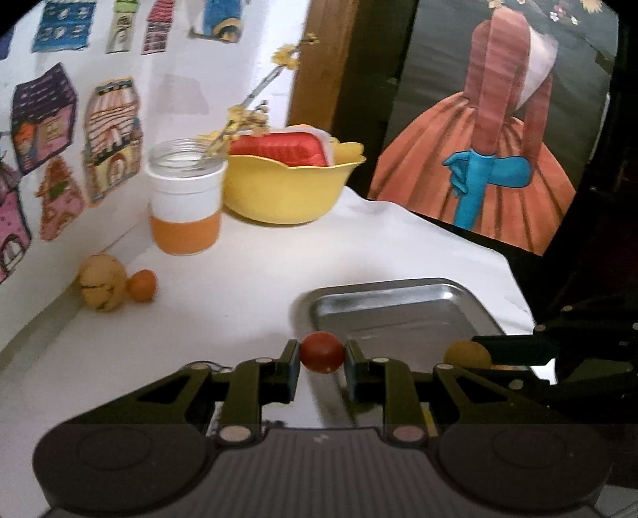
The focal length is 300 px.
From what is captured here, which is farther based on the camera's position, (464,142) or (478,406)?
(464,142)

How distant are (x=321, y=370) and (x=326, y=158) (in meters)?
0.259

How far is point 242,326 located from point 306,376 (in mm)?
70

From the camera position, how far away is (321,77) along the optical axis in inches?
16.07

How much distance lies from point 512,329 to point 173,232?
40.0 centimetres

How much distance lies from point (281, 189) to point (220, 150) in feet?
0.268

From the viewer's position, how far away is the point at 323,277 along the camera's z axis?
0.315 metres

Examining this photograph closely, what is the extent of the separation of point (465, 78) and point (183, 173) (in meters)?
0.663

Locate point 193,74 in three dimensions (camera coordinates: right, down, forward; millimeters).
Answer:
(-151, -239, 264)

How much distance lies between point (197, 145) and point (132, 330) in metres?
0.196

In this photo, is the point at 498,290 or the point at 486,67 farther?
the point at 486,67

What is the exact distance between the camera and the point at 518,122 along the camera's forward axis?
1.803ft

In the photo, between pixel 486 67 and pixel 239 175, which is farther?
pixel 486 67

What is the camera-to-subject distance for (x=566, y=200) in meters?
0.632

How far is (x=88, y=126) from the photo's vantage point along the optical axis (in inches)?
5.98

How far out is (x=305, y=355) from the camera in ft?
0.505

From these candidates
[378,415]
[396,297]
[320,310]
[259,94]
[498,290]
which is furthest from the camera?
[259,94]

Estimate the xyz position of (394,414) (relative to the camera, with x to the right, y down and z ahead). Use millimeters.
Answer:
(19, 36, 70)

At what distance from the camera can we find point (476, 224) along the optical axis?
0.739 metres

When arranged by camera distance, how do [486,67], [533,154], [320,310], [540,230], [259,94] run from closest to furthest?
[320,310] < [259,94] < [486,67] < [533,154] < [540,230]

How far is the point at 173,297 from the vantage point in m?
0.247

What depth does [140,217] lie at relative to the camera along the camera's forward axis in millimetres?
271

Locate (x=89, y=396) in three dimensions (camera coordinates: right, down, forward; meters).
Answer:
(-0.166, 0.085, 0.149)
